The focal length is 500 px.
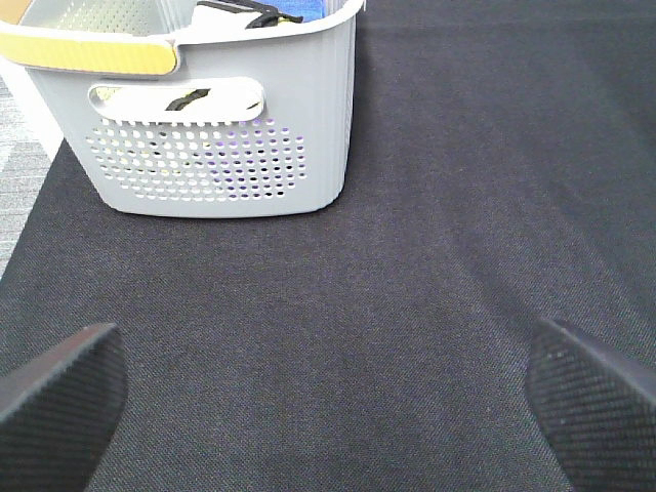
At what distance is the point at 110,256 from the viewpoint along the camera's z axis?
43.3cm

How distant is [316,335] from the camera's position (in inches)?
14.86

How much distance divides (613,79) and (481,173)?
221 millimetres

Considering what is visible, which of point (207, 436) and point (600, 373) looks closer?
point (600, 373)

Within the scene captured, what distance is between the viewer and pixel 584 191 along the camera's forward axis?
0.462 m

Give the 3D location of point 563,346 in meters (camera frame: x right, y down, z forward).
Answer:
(0.050, 0.026, 0.108)

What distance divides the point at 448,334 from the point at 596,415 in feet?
0.927

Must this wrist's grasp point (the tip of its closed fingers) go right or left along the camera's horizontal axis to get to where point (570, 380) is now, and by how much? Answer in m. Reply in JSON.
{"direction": "right", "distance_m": 0.050}

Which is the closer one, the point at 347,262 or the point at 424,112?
the point at 347,262

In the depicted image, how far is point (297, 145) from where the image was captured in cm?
37.9

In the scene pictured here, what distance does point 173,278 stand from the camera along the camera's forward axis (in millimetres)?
416

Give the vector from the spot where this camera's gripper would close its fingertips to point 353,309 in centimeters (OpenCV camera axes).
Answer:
(2.1, 3.4, 26.9)

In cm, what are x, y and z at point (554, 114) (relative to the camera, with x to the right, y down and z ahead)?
(23.8, -11.4, 53.2)

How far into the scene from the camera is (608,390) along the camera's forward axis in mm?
94

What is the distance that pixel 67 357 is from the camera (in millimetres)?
95

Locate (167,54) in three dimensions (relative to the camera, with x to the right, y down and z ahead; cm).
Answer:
(-9.4, -10.0, 30.2)

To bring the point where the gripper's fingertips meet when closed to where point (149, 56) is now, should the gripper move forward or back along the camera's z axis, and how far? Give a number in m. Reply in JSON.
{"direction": "forward", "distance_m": 0.181}

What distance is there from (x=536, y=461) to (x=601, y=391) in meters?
0.265

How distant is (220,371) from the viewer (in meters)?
0.363

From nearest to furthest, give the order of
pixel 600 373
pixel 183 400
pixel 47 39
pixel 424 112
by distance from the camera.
pixel 600 373, pixel 47 39, pixel 183 400, pixel 424 112

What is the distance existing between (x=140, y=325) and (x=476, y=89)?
0.420m

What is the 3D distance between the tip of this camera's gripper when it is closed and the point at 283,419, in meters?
0.242

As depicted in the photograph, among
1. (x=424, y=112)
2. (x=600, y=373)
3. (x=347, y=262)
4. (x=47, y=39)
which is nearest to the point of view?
(x=600, y=373)

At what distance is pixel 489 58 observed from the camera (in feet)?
1.969

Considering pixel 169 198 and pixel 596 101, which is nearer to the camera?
pixel 169 198

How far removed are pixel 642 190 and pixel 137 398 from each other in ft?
1.486

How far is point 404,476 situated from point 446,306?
125mm
